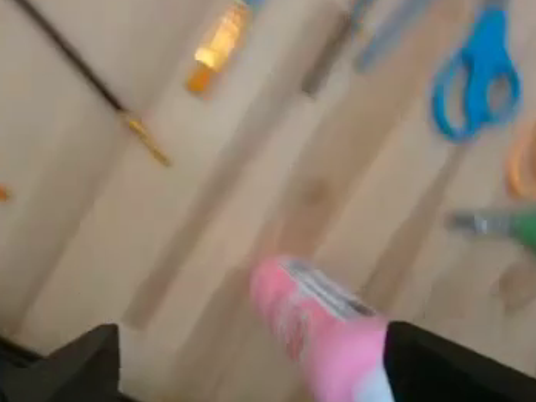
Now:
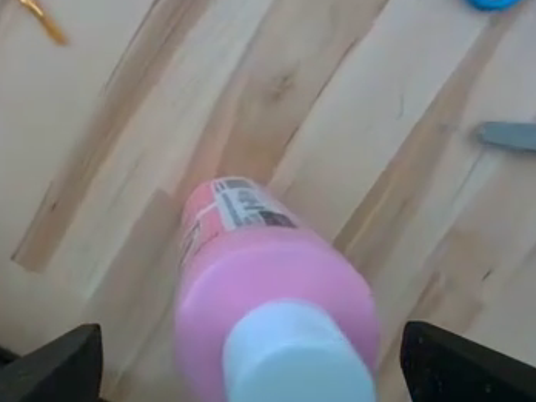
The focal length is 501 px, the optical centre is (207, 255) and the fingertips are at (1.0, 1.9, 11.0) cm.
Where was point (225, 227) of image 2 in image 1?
[336, 318]
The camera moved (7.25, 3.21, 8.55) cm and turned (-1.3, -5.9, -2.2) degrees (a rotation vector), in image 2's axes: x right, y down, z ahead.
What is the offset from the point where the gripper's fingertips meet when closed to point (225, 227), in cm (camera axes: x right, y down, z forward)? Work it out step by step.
Same point in image 1: (336, 318)
Lens distortion: small
With the camera's turn undone = (336, 318) rotated by (1.3, 5.9, 2.2) degrees = (390, 314)
Parallax in x = 390 - 225 = 165 px
Pixels from centre = 390 - 207 = 183 px
Depth = (focal length * move right - pixels from centre * move ahead) / parallax = (501 * 7.25 - 183 * 8.55) / 165 = (3632.25 - 1564.65) / 165 = 2067.6 / 165 = 12.5 cm
Right of the camera = (x - centre x) * depth / focal length = (225 - 207) * 12.5 / 501 = 0.4 cm
Down from the camera = (y - centre y) * depth / focal length = (227 - 255) * 12.5 / 501 = -0.7 cm
From the fingertips = (right, down, depth) - fingertips = (0.4, -0.7, 12.5) - (1.0, 1.9, 11.0) = (-0.6, -2.6, 1.5) cm
Would the fingertips close on that exact spot? no
